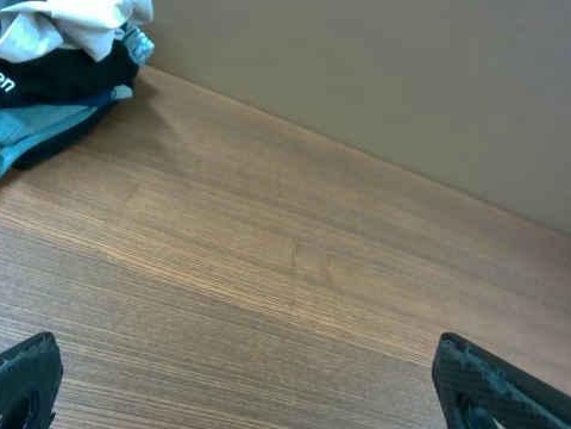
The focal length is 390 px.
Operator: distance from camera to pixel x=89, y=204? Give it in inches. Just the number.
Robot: 12.4
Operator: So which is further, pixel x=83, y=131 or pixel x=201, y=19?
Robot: pixel x=201, y=19
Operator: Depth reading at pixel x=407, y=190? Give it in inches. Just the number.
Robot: 23.5
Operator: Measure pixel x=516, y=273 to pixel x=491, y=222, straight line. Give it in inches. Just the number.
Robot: 4.6
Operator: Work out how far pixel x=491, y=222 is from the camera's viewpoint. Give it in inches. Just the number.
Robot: 25.0
